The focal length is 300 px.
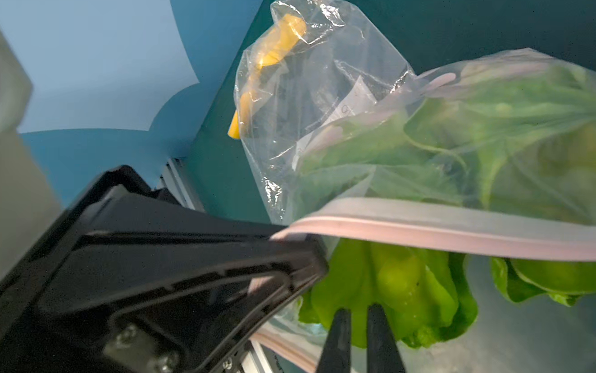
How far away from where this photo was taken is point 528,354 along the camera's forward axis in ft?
0.68

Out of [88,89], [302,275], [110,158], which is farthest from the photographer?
[110,158]

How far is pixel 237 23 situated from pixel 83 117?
313 mm

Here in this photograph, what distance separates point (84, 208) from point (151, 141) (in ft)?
2.00

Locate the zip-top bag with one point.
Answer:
(548, 154)

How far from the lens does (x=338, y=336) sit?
0.264ft

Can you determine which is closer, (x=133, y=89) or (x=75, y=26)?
(x=75, y=26)

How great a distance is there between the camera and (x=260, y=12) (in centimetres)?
57.0

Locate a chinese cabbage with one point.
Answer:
[411, 294]

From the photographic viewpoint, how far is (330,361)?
0.08m

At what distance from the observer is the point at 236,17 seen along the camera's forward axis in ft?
1.96

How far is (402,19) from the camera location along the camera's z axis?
32.2cm

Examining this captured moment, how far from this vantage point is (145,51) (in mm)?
569

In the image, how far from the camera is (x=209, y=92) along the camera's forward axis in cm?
66.1

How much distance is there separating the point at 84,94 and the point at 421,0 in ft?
1.84

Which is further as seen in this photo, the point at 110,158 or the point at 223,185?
the point at 110,158

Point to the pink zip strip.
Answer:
(524, 239)

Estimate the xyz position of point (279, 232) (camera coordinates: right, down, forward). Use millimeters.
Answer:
(-5, 14, 104)

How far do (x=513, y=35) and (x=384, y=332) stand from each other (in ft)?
0.92

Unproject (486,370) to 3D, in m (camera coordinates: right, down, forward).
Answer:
(0.147, 0.133, 0.227)
